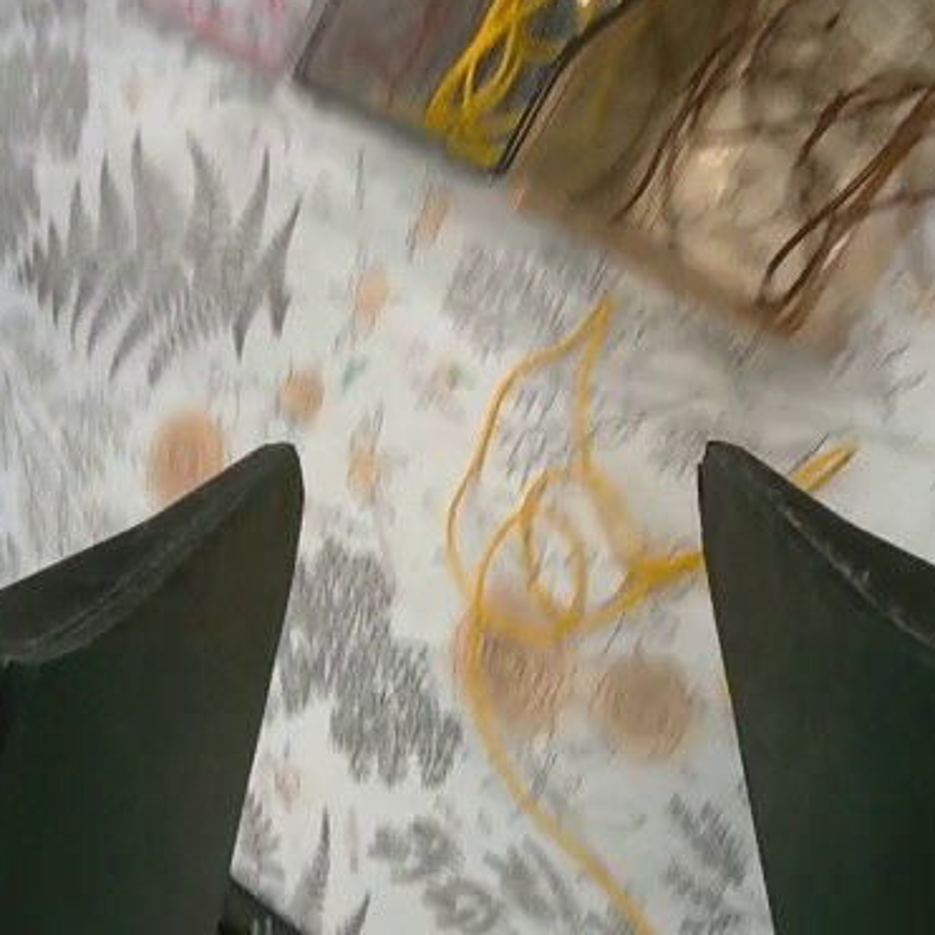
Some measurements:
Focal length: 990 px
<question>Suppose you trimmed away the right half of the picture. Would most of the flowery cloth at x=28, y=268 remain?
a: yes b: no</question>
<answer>a</answer>
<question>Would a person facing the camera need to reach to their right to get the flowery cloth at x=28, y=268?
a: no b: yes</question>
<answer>b</answer>
